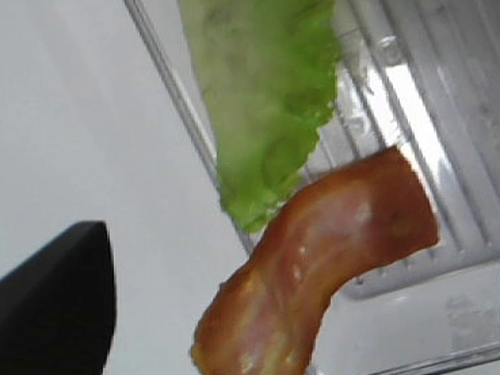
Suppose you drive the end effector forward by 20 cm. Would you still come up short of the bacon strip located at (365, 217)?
no
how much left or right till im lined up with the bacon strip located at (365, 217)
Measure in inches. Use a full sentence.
The lateral offset of the bacon strip located at (365, 217) from the gripper fingertips is 1.0 in right.
